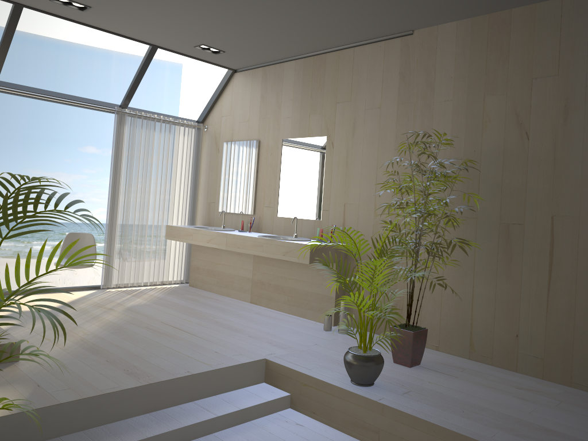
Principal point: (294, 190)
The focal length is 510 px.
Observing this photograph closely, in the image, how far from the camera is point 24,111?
1444 cm

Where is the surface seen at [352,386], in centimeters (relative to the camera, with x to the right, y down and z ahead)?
(37, 124, 320)

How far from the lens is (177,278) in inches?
253

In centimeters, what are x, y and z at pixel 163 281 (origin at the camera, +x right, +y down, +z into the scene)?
(-163, 114, 637)

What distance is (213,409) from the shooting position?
3108 millimetres

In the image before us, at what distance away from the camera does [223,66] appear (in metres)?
6.20

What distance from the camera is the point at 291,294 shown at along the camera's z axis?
17.1 feet

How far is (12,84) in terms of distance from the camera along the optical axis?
5.18 meters

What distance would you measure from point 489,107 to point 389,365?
2138 millimetres

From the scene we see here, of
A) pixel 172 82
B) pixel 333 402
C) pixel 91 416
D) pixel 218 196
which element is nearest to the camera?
pixel 91 416

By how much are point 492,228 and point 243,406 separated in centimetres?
226

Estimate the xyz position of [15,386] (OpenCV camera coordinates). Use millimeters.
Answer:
(-1544, 1090, 2815)

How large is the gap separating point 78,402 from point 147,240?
3.57 m

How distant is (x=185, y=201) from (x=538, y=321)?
432 cm

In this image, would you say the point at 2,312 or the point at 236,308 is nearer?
the point at 2,312

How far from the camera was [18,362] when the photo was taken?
10.6ft

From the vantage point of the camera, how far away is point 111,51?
51.4ft

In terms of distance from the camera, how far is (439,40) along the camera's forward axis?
14.4ft

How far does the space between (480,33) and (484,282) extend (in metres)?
2.00

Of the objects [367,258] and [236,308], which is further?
[236,308]

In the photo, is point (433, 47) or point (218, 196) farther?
point (218, 196)

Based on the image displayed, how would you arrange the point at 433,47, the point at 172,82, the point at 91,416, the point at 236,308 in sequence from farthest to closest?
1. the point at 172,82
2. the point at 236,308
3. the point at 433,47
4. the point at 91,416

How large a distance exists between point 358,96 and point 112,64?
12.7 metres
